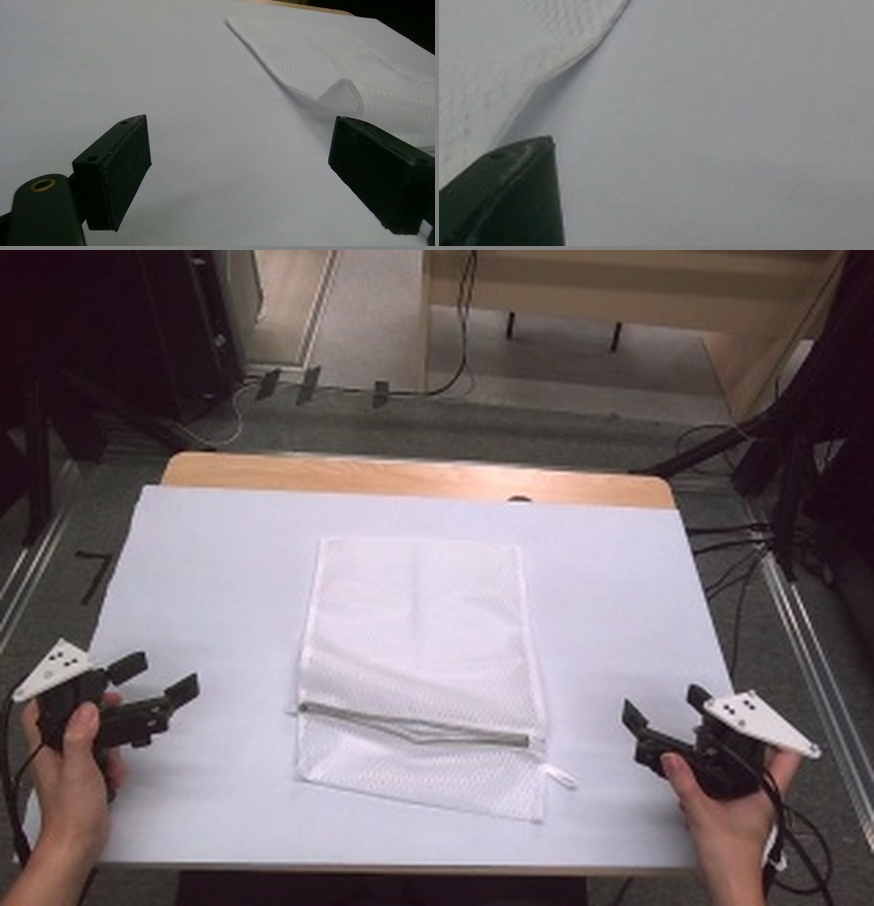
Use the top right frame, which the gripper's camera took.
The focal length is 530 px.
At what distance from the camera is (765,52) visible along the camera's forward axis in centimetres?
24.1

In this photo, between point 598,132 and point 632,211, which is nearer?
point 632,211

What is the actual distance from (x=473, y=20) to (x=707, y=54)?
13.6cm

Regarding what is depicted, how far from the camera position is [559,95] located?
0.25 metres

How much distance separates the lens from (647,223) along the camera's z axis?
7.35 inches

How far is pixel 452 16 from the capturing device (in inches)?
12.32

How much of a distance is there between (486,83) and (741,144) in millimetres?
128

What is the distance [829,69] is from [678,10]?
8.9cm

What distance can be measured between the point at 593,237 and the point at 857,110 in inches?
4.48

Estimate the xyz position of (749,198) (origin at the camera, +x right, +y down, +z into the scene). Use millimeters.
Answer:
(33, 27, 186)

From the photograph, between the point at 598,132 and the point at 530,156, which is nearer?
the point at 530,156

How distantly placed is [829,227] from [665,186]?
6.1cm

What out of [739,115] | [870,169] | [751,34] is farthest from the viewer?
[751,34]

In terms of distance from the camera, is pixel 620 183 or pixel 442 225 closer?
pixel 442 225

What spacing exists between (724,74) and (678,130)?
0.124ft

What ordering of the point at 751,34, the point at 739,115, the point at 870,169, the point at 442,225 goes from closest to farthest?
the point at 442,225
the point at 870,169
the point at 739,115
the point at 751,34

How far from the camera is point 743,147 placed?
203 mm

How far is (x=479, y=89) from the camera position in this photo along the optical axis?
10.27 inches

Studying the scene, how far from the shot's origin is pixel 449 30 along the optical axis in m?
0.30

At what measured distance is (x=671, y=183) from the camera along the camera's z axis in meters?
0.20

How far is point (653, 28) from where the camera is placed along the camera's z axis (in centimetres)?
27.1

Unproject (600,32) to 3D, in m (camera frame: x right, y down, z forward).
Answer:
(-0.026, -0.045, 0.273)

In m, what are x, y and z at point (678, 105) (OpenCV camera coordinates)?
(0.010, -0.007, 0.227)
